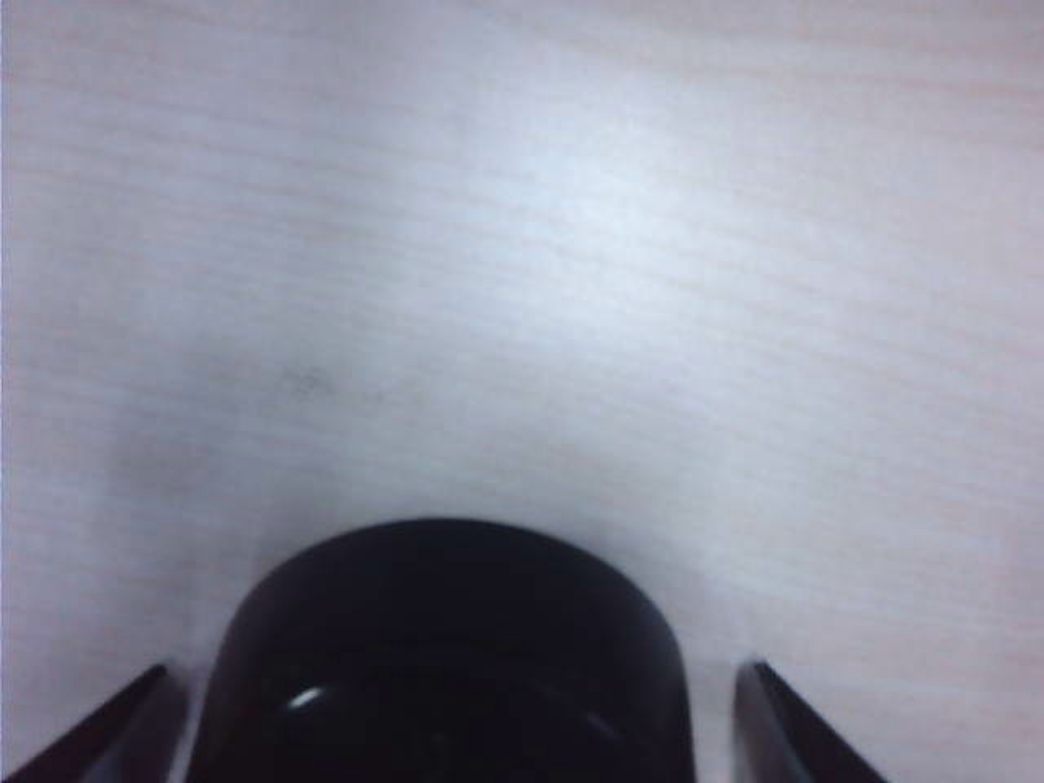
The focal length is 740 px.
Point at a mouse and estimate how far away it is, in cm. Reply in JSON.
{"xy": [437, 654], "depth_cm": 7.3}
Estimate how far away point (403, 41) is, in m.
0.099
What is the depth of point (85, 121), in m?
0.100
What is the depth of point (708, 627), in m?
0.102
